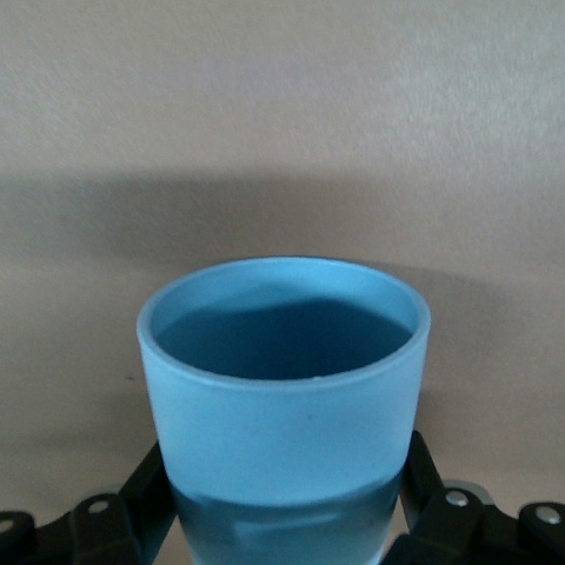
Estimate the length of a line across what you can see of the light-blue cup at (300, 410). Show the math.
Real size ≈ 6.6 cm
Edges: (152, 410), (414, 410)
Apparent size = 414 - 152 = 262 px
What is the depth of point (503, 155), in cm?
13.7
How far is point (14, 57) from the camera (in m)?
0.14
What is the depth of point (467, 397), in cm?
16.5
